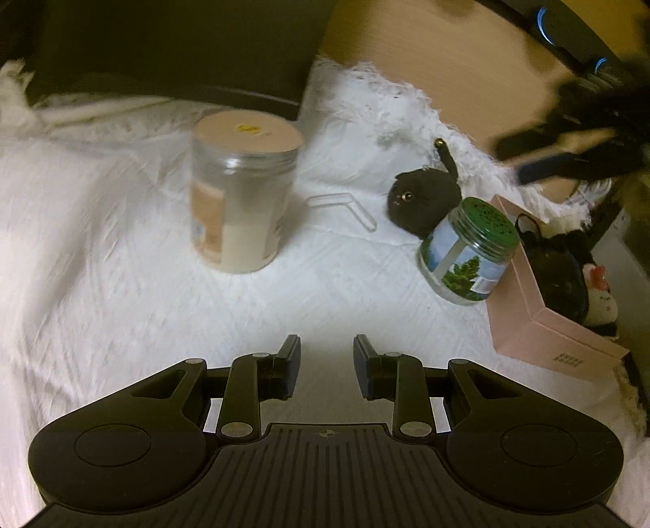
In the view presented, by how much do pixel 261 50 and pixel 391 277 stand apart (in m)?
0.233

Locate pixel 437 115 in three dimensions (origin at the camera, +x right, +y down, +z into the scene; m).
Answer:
(0.137, -0.203, 0.328)

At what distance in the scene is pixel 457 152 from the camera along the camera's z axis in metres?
0.342

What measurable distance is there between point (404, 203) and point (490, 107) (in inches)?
8.74

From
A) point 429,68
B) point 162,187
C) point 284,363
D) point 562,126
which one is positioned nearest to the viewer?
point 284,363

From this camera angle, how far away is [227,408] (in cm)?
6.9

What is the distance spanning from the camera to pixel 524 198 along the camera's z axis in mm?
398

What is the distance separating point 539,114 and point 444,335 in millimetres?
372

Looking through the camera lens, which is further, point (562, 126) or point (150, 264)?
point (150, 264)

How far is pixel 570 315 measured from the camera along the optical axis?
0.769 feet

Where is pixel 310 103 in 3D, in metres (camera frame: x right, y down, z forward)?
(-0.020, -0.188, 0.293)

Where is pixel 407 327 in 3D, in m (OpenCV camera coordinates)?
(0.063, 0.041, 0.235)

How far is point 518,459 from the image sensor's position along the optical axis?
0.046 meters

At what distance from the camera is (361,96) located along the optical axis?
0.988 ft

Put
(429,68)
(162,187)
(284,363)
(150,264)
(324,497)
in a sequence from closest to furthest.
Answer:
(324,497) < (284,363) < (150,264) < (162,187) < (429,68)

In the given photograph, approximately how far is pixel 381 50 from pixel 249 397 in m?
0.395

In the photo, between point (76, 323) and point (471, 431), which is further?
point (76, 323)

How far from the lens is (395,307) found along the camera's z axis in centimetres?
24.6

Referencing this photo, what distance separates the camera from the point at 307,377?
18.3cm

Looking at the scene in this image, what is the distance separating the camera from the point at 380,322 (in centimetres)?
23.1

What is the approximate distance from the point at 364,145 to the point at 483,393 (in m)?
0.301

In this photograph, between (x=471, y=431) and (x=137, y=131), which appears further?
(x=137, y=131)

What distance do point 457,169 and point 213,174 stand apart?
0.929ft
